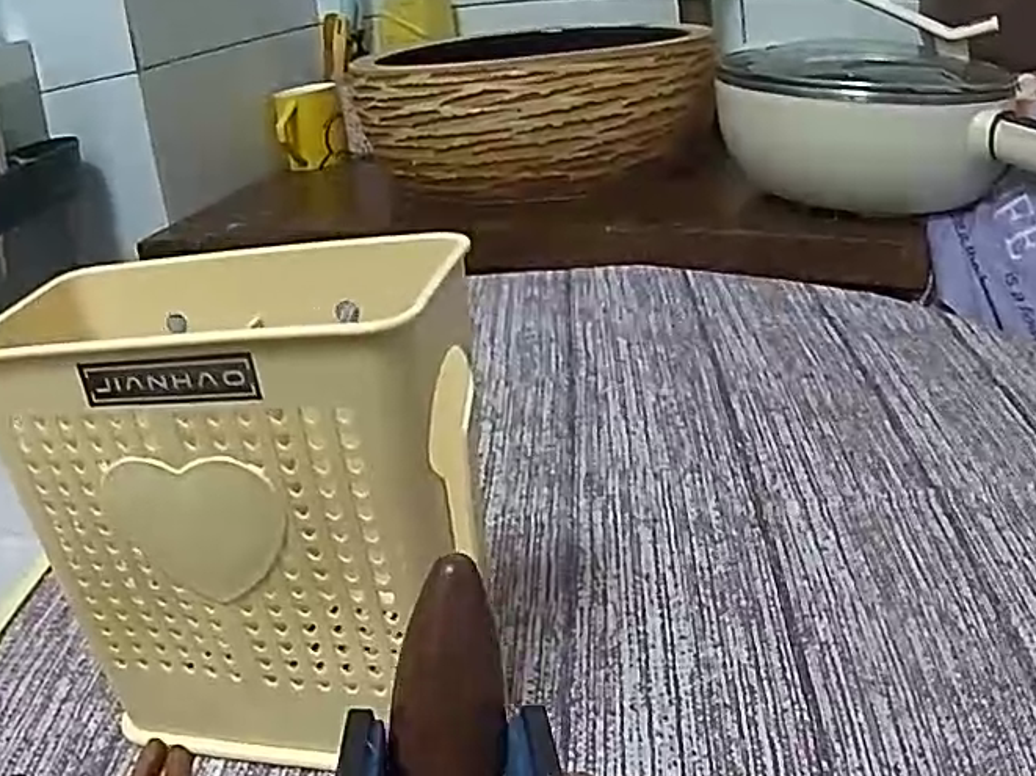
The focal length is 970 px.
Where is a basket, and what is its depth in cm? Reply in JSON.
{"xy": [235, 447], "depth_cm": 24.3}
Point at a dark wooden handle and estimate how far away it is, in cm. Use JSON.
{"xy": [444, 717], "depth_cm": 12.1}
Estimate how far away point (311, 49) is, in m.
1.235
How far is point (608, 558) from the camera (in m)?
0.384
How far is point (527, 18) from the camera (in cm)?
114.1
